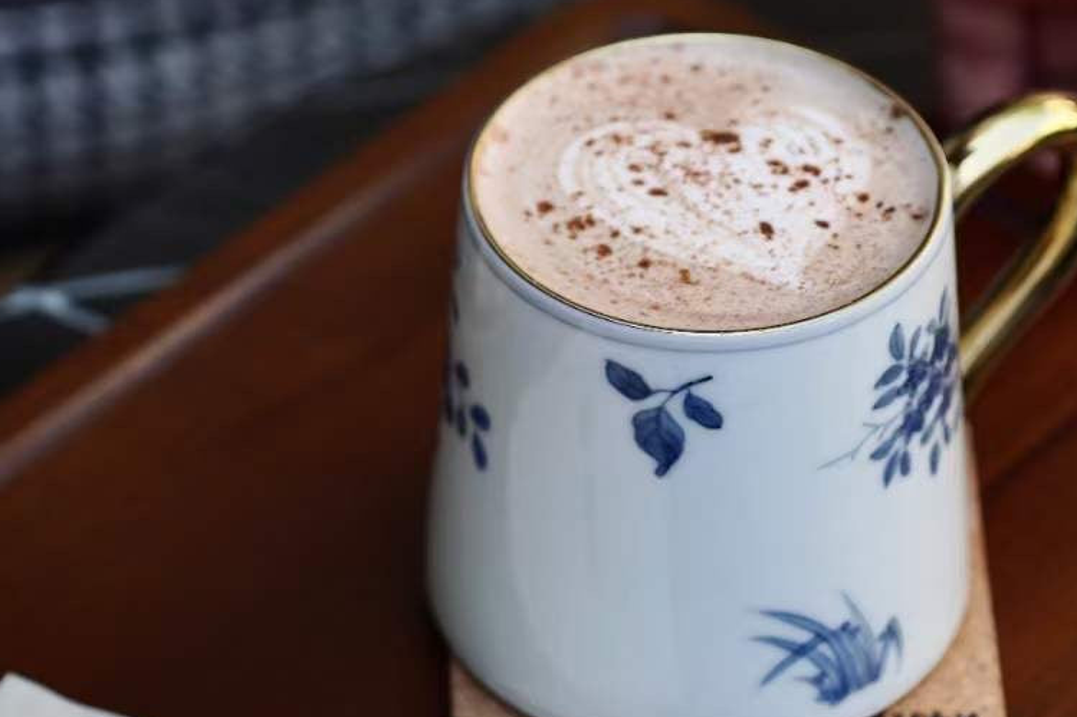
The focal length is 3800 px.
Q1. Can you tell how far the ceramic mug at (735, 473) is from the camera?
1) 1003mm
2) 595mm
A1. 2) 595mm

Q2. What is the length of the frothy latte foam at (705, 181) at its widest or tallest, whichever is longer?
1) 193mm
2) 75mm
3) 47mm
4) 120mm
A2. 2) 75mm

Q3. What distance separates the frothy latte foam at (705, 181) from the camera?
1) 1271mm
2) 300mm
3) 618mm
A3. 3) 618mm

